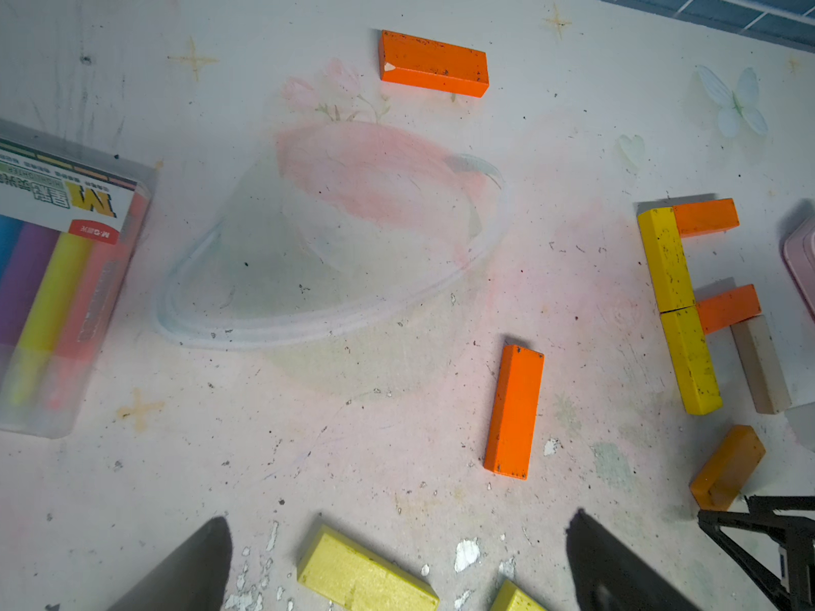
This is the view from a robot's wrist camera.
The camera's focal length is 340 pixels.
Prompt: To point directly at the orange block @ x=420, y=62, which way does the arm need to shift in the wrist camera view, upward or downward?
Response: Up.

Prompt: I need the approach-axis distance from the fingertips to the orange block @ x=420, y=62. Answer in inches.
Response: Around 10.2 inches.

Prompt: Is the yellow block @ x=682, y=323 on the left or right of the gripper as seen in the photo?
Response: Right.

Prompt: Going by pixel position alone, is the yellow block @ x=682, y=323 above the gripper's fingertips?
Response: Yes.

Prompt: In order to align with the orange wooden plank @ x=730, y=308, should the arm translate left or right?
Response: Right.

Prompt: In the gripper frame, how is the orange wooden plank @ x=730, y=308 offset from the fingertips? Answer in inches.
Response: Right by 12.4 inches; down by 1.9 inches; forward by 9.2 inches.

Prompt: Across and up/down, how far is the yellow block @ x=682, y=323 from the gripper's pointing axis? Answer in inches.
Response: Right by 10.0 inches; down by 2.0 inches.

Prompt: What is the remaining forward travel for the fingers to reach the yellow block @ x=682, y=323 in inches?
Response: Around 8.3 inches.

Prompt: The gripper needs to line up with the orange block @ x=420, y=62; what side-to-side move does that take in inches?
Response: Right by 0.7 inches.

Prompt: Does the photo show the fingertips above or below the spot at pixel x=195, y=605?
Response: Above.

